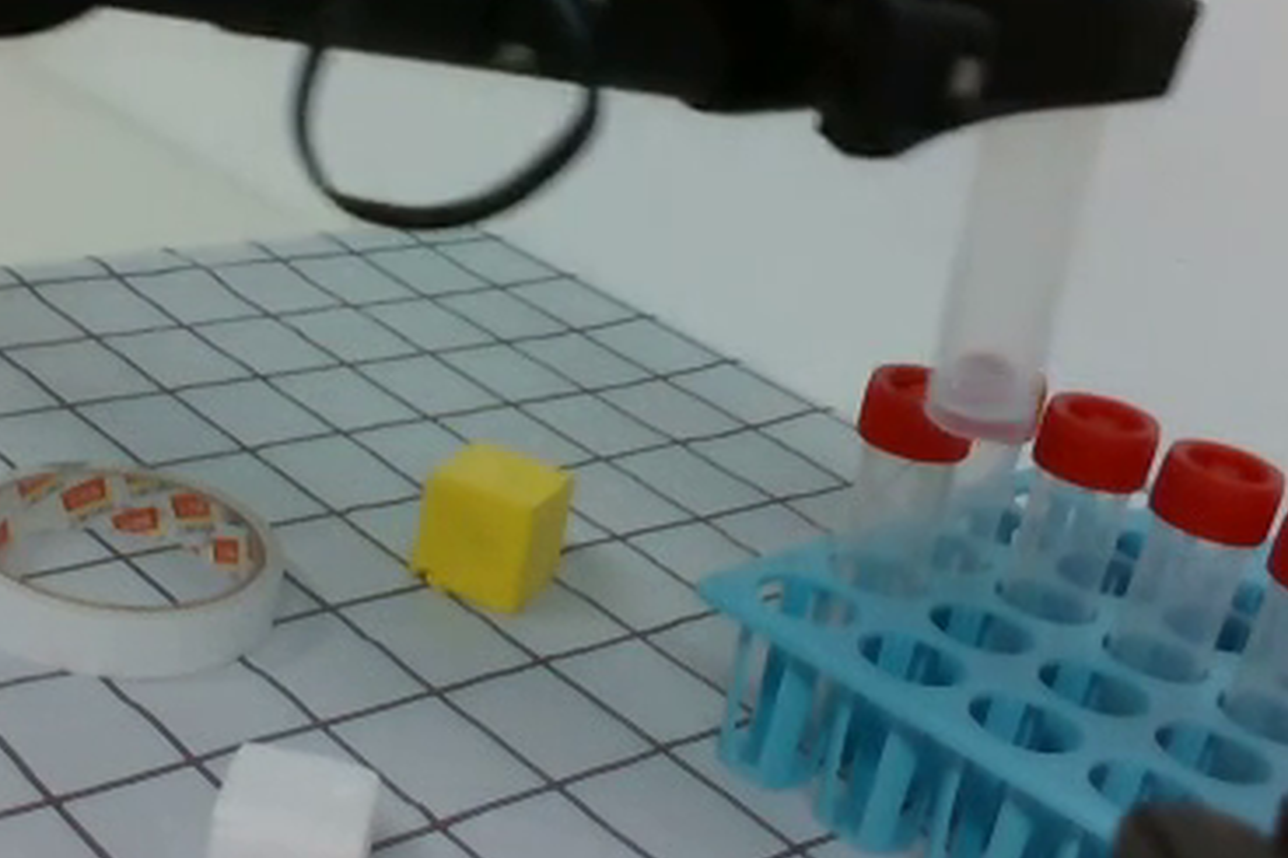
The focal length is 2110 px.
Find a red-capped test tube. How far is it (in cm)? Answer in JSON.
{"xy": [1216, 499], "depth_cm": 51.7}
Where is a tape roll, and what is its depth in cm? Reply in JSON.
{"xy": [50, 628], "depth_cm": 54.4}
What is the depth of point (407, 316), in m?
0.839
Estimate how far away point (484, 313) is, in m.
0.860
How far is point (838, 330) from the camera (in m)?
0.826
